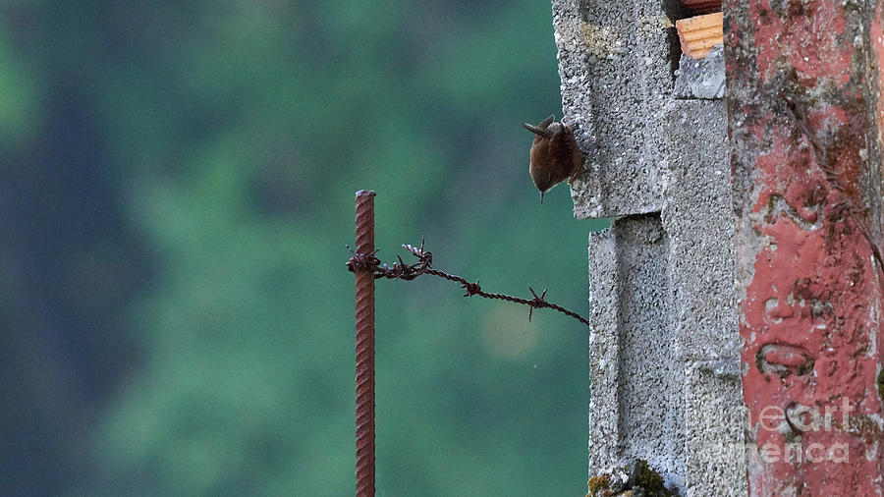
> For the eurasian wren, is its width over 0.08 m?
no
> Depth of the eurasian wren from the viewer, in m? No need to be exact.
around 1.5 m
